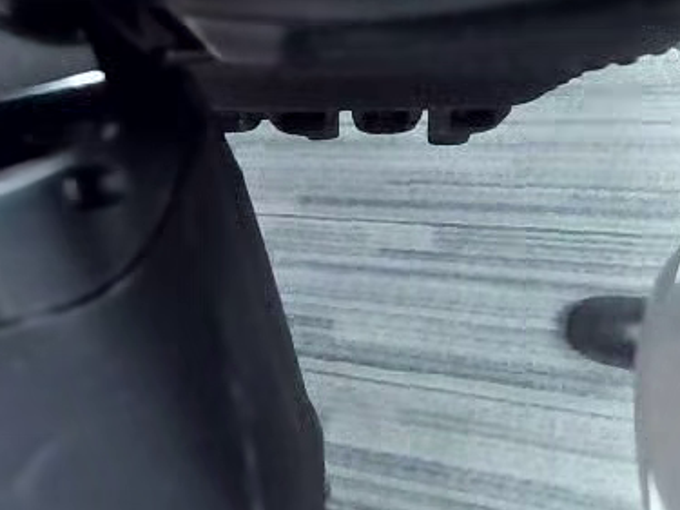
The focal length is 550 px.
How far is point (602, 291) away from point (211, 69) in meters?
0.548

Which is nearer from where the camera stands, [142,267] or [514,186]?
[142,267]

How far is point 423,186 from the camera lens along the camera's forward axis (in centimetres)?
60.6

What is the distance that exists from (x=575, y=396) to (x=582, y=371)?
0.025m

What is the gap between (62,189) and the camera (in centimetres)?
4.5

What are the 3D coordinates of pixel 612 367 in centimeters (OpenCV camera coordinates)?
(25.3, 10.5, 53.4)

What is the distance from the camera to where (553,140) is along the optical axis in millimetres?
569

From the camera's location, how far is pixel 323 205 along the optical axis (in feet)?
2.103

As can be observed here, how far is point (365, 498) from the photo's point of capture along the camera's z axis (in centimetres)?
59.7

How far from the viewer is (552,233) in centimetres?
56.2

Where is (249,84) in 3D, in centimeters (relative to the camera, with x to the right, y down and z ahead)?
(-1.2, -2.3, 7.4)

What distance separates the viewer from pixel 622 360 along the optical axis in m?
0.508

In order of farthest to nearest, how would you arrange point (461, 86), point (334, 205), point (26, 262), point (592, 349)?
point (334, 205), point (592, 349), point (461, 86), point (26, 262)

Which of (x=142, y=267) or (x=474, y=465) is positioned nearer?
(x=142, y=267)

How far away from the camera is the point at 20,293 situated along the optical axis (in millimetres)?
44

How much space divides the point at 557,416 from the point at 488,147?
275 mm

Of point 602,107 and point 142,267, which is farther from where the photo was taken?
point 602,107

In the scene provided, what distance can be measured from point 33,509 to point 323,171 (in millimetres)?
607

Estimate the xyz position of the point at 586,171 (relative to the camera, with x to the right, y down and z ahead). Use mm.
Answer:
(243, -83, 557)

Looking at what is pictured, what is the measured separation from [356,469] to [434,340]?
163 mm

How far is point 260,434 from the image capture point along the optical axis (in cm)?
6.3

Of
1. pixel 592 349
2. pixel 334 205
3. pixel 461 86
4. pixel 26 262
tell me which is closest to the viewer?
pixel 26 262

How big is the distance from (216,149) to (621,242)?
0.556 meters
